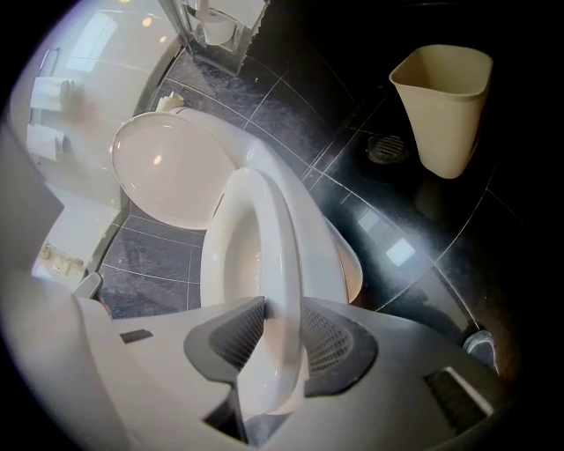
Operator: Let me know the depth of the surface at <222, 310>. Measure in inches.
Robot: Around 2.8 inches.
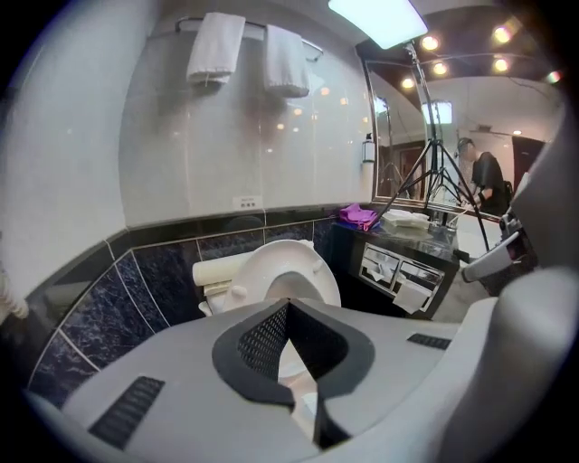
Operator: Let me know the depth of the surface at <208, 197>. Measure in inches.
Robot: Around 14.9 inches.
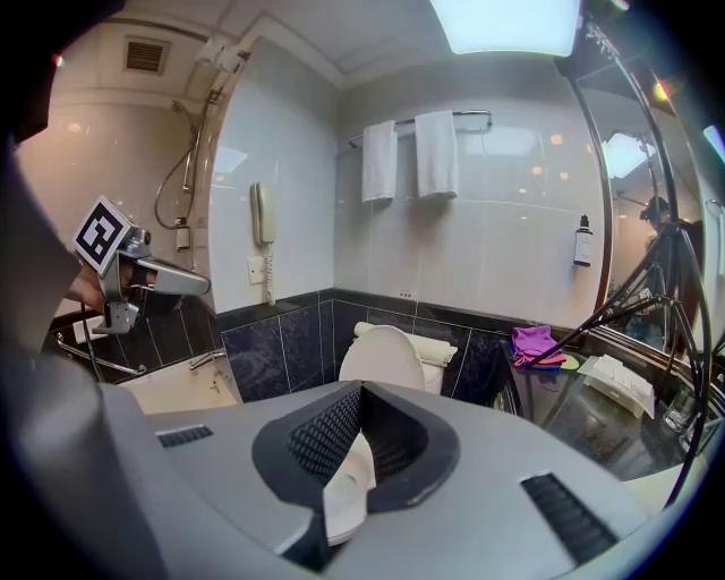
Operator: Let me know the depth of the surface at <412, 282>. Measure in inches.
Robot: Around 27.0 inches.
